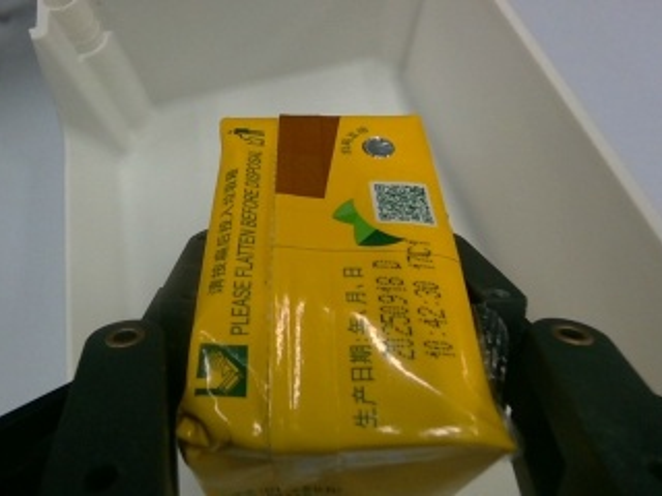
width of the QR code at column 402, row 205, in m? A rough figure will do.
Answer:
0.01 metres.
Please tell me the depth of the yellow carton at column 338, row 406 as seen from the camera.
Options: 0.06 metres | 0.12 metres | 0.03 metres
Answer:
0.06 metres
